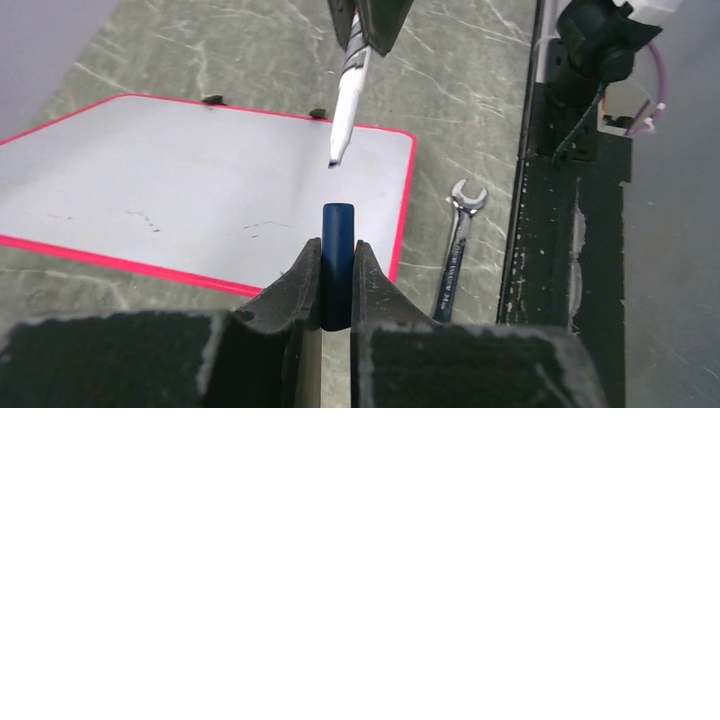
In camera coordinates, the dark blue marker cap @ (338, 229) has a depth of 0.123 m.
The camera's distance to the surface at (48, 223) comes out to 0.277 m.
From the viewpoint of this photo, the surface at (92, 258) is 0.251 m away.
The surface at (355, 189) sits 0.348 m from the camera.
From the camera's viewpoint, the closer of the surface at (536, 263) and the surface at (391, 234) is the surface at (391, 234).
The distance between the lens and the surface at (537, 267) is 0.409 m.
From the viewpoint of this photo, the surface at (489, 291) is 0.405 m away.
